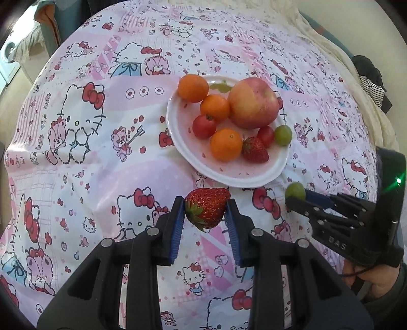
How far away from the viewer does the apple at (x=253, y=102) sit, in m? 0.190 m
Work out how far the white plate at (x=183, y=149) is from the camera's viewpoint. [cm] 18.1 cm
